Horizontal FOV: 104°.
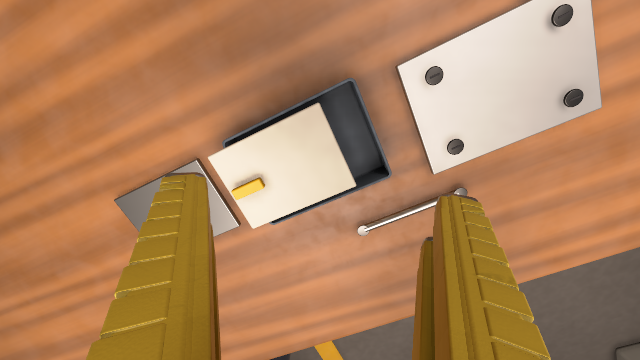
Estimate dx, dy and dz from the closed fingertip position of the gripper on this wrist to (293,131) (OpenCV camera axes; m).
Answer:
(-0.027, -0.069, 0.106)

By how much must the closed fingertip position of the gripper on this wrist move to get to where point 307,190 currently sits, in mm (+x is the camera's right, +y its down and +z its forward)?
(-14, -9, 127)

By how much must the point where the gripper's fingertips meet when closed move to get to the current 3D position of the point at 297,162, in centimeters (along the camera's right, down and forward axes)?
(-2.4, -3.8, 11.7)

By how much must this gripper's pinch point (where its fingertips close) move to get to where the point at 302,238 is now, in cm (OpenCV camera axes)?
(-2.4, 5.8, 19.5)

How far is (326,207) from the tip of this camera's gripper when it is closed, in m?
0.178

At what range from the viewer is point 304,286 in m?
0.368

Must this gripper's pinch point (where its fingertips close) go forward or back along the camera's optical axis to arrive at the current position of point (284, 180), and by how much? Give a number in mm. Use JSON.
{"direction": "forward", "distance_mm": 124}

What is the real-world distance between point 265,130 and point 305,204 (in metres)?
0.089

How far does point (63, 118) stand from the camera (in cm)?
29.5

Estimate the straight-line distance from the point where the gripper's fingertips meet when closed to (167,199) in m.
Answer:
0.077

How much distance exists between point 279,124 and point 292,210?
0.095m

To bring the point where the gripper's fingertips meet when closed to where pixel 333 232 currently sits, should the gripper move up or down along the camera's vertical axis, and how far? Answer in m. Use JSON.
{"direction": "down", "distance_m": 0.049}

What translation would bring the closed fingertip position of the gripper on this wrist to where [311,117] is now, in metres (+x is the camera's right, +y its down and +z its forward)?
(-0.009, -0.081, 0.100)

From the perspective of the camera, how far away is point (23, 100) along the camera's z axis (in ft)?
0.951

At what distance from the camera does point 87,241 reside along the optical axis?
0.354 m

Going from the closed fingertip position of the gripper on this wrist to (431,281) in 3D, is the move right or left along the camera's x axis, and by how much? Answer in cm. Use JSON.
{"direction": "right", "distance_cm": 5.2}

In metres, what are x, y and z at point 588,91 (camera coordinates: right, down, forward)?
(0.275, -0.090, 0.258)

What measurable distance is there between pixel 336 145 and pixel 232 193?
12.0 cm

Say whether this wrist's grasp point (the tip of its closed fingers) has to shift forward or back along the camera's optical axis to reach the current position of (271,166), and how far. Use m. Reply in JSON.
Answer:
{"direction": "forward", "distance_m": 0.119}

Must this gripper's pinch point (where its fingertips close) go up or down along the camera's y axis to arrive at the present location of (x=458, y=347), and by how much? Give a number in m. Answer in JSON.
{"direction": "down", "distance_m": 0.021}
